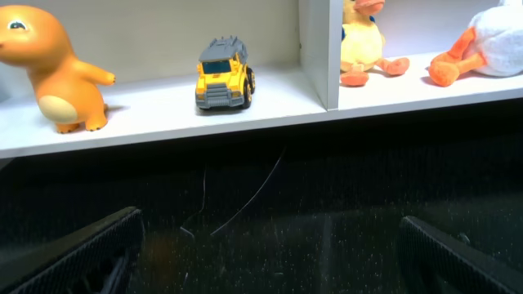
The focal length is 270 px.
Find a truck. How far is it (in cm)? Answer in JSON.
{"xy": [224, 73], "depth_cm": 31.4}
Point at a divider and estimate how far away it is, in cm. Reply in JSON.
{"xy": [318, 49], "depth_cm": 30.3}
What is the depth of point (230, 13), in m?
0.409
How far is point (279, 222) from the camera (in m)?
0.291
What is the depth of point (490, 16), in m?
0.289
